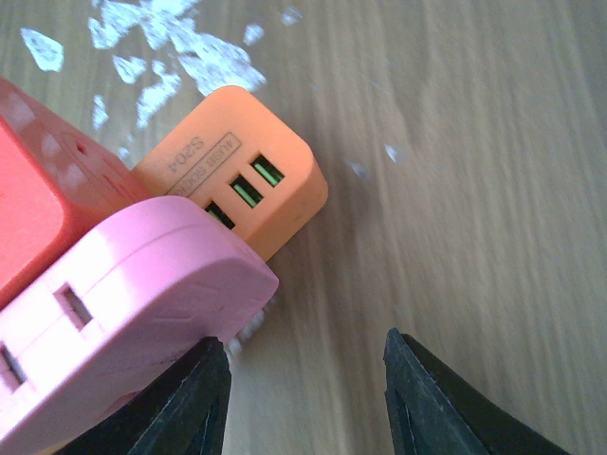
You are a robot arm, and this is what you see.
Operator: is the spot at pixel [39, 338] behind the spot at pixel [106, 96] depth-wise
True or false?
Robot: False
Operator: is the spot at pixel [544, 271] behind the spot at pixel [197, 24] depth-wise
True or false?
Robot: False
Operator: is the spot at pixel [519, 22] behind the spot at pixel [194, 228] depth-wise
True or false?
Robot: True
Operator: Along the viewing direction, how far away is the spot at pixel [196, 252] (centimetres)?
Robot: About 7 cm
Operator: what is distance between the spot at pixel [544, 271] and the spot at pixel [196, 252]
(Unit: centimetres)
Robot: About 12 cm
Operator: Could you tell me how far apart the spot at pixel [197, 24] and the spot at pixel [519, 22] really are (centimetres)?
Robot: About 14 cm
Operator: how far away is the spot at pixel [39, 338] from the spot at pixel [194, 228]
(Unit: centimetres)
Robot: About 3 cm
